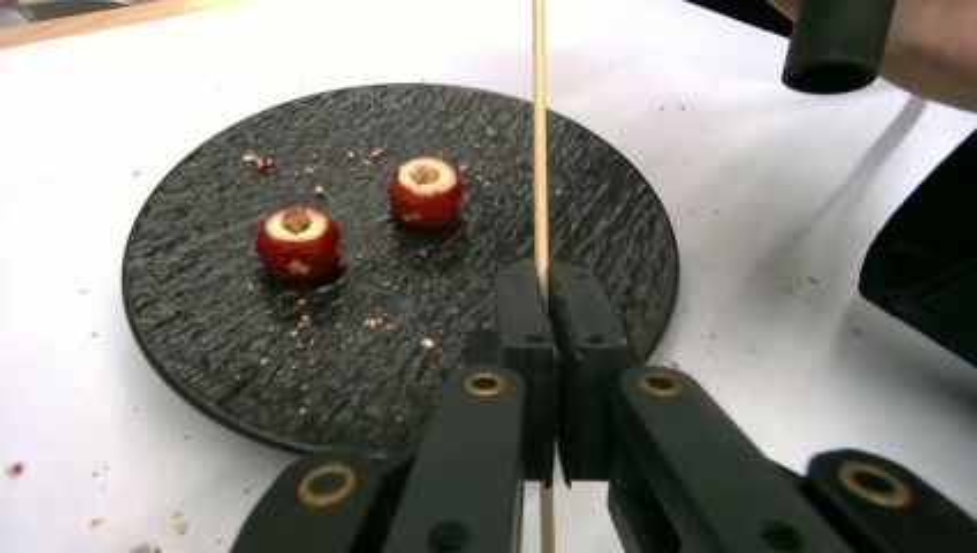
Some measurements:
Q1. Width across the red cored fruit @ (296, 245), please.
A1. It measures about 2.9 centimetres.

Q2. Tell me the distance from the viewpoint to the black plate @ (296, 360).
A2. I'd estimate 15.9 centimetres.

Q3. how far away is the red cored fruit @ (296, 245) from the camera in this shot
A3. About 17.6 centimetres.

